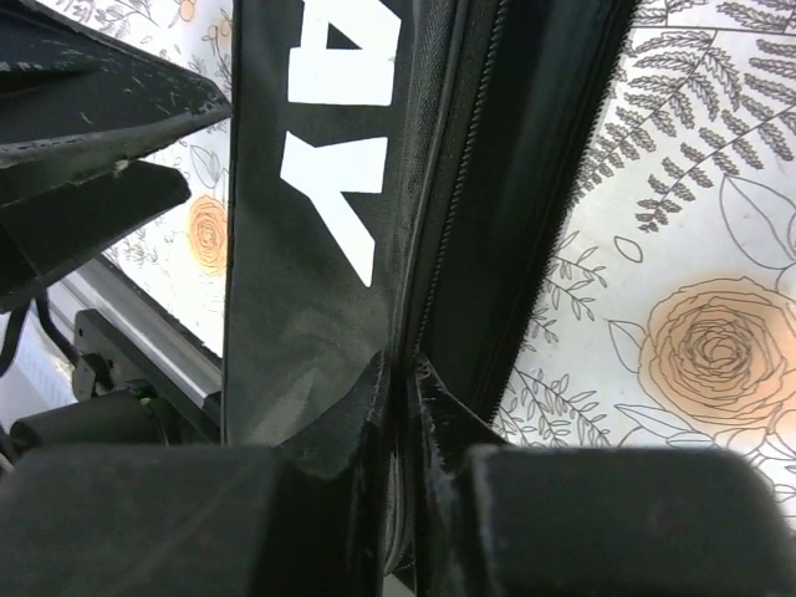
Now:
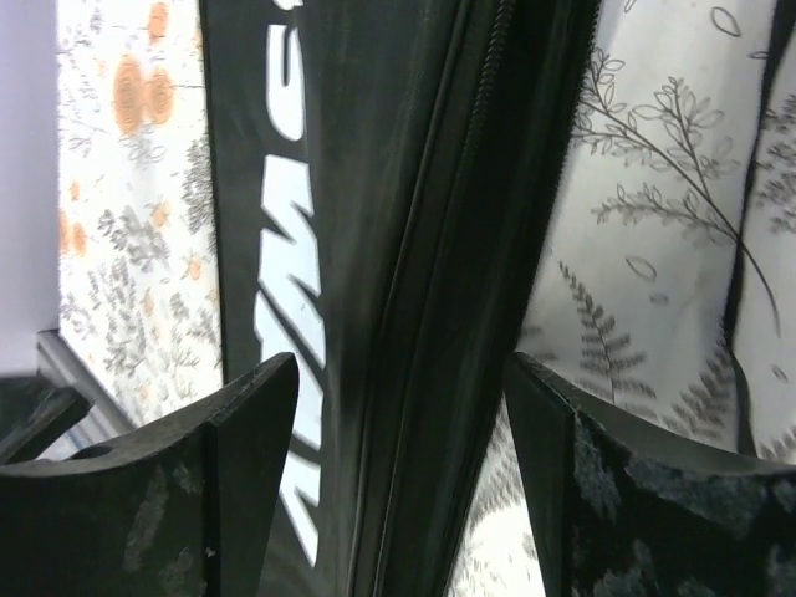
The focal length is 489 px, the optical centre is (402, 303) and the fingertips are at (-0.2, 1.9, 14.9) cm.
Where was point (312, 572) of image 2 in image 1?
[368, 290]
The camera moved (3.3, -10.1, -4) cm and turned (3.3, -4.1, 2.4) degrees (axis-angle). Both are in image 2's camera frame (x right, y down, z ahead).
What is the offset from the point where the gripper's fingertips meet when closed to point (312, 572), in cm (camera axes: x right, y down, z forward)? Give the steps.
Same point in image 1: (368, 290)
Lens distortion: small
Without the rotation = (368, 290) rotated by (-3.3, 4.1, -2.4) degrees = (403, 319)
Shift in y = 319 - 572 = -253 px
Pixels from centre = 319 - 303 = 16 px
Depth = (focal length × move down - pixels from centre × move ahead) / shift = (489 × (-10.1) - 16 × (-4)) / (-253) = (-4938.9 - (-64)) / (-253) = -4874.9 / (-253) = 19.3 cm
Right of the camera = (x - centre x) × depth / focal length = (312 - 402) × 19.3 / 489 = -3.6 cm
Down from the camera = (y - centre y) × depth / focal length = (572 - 303) × 19.3 / 489 = 10.6 cm
From the fingertips = (right, down, depth) - fingertips = (-3.6, 10.6, 19.3) - (-0.2, 1.9, 14.9) = (-3.4, 8.7, 4.4) cm
Between the fingers? no
